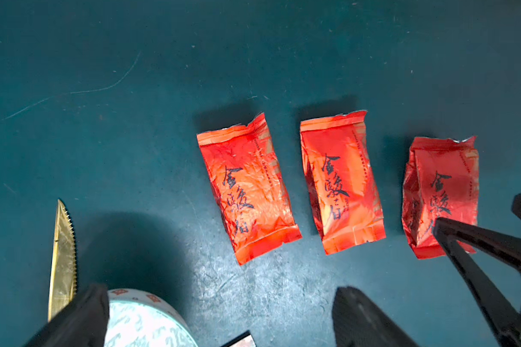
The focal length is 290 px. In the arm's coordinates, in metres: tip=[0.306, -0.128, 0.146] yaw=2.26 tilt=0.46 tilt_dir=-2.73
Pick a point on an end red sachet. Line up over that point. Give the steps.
End red sachet: at (347, 212)
Spot straight below the gripper: (198, 202)
Offset right in the image ≈ 0.116 m
Offset up in the image ≈ -0.006 m
Image right, in the arm's axes = (cos(yaw), sin(yaw)) = (cos(2.26), sin(2.26)) = (-0.636, 0.772)
Image up, in the arm's axes = (-sin(yaw), cos(yaw)) = (-0.772, -0.636)
Move = offset right × image right + offset up × image up = 0.116 × (-0.636, 0.772) + (-0.006) × (-0.772, -0.636) = (-0.069, 0.093) m
New position = tip + move = (0.306, -0.128) + (-0.069, 0.093) = (0.237, -0.035) m
Distance to move = √((-0.069)² + 0.093²) = 0.116 m
Lined up before the move (within 0.02 m)? 0.116 ≥ 0.02, so no
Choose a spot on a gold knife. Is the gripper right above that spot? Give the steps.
Gold knife: at (64, 251)
Spot straight below the gripper: (198, 202)
Offset right in the image ≈ -0.101 m
Offset up in the image ≈ -0.032 m
Image right, in the arm's axes = (cos(yaw), sin(yaw)) = (cos(2.26), sin(2.26)) = (-0.636, 0.772)
Image up, in the arm's axes = (-sin(yaw), cos(yaw)) = (-0.772, -0.636)
Move = offset right × image right + offset up × image up = -0.101 × (-0.636, 0.772) + (-0.032) × (-0.772, -0.636) = (0.089, -0.058) m
New position = tip + move = (0.306, -0.128) + (0.089, -0.058) = (0.395, -0.186) m
Distance to move = √(0.089² + (-0.058)²) = 0.106 m
Lined up (within 0.02 m)? 0.106 ≥ 0.02, so no
